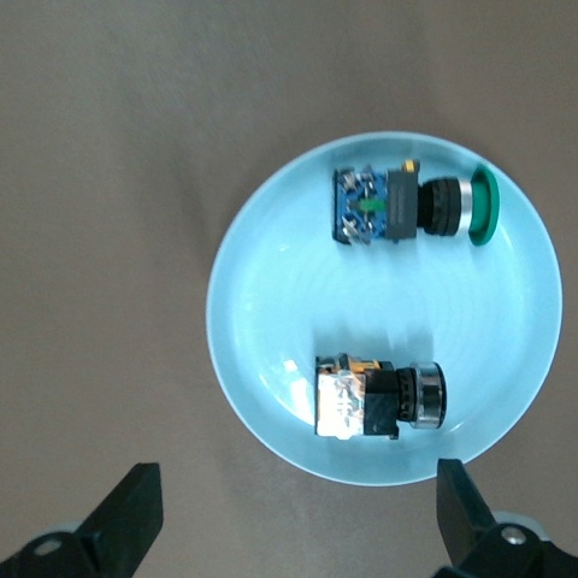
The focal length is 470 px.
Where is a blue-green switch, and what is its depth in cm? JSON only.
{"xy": [406, 205], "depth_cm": 21.2}
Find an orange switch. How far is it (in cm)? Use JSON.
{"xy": [376, 397], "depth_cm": 23.1}
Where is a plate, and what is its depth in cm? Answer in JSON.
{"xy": [281, 302], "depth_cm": 24.6}
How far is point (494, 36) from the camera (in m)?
0.235
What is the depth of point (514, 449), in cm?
27.4
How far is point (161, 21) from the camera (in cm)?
22.1
